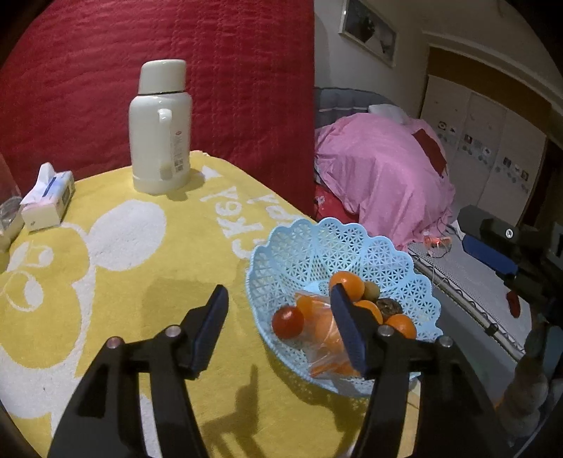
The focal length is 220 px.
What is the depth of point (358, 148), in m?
1.14
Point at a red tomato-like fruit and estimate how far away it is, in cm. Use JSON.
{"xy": [288, 321], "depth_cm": 16.5}
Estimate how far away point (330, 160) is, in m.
1.27
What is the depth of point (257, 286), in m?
0.19
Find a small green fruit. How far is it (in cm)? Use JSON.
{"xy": [371, 290], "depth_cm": 23.9}
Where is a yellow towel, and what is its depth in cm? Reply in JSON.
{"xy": [123, 282], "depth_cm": 20.2}
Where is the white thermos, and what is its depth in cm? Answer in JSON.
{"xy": [160, 130], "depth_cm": 28.1}
